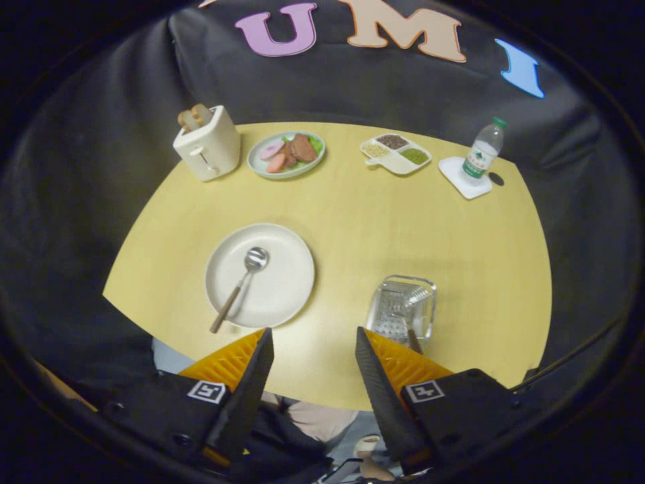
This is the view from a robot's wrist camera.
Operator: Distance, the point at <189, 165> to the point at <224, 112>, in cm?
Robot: 20.8 cm.
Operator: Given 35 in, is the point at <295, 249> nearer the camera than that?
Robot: Yes.
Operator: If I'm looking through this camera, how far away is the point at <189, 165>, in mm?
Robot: 454 mm.
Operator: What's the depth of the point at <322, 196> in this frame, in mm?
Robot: 456 mm.
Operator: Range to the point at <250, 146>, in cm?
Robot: 58.8 cm.
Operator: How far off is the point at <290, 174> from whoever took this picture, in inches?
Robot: 18.6 in.
